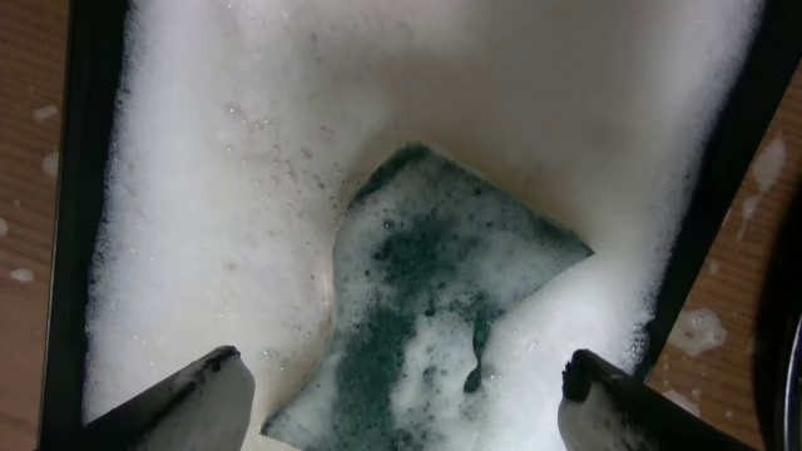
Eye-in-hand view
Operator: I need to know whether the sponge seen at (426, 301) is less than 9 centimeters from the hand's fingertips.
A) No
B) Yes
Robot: B
